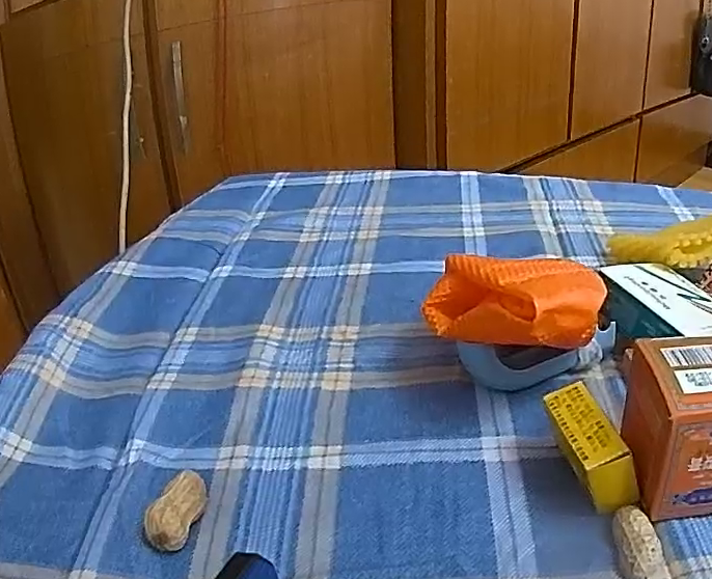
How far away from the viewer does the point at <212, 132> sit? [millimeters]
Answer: 833
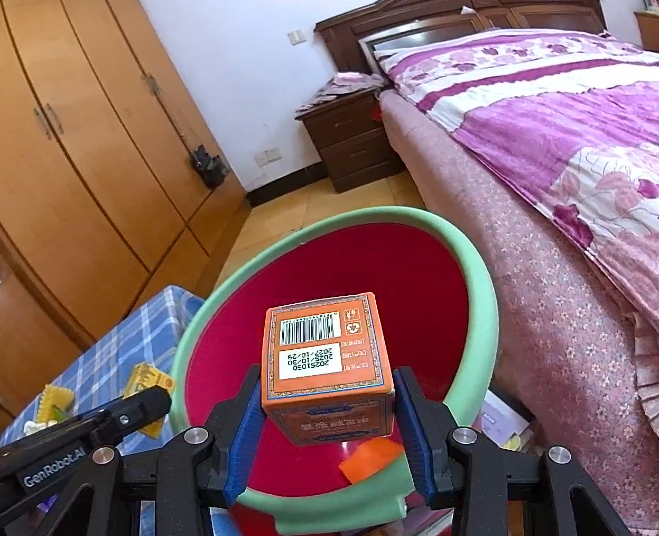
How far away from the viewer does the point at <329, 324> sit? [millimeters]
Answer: 115
